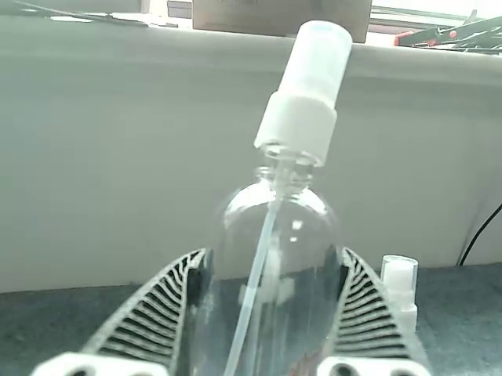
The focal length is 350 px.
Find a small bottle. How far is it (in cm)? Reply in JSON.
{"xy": [398, 274], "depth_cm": 19.3}
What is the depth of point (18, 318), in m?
0.35
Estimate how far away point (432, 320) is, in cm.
38.0
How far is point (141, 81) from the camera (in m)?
0.34
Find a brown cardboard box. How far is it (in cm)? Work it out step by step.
Location: (267, 17)
Opposite edges: (193, 21), (368, 21)
Apparent size = 368 − 193 = 175 px
Real size ≈ 17.6 cm
Distance from the camera = focal length × real size ÷ apparent size = 350 × 17.6 ÷ 175 = 35.2 cm
